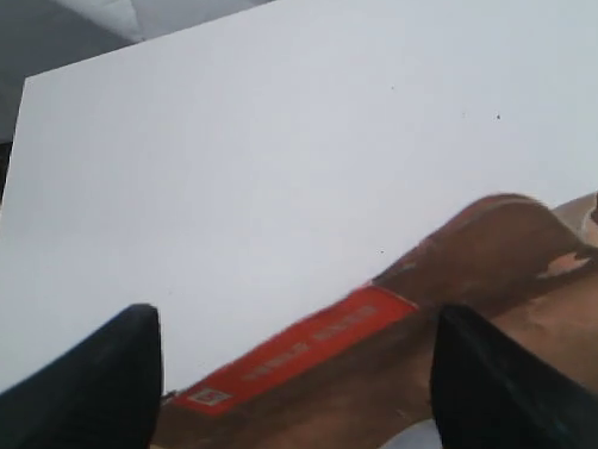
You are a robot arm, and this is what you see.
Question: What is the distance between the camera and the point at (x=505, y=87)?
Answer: It's about 285 mm away.

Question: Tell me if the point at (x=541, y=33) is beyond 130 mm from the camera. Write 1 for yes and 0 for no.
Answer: 1

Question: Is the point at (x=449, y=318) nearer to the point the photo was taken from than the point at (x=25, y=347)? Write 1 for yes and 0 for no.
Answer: 1

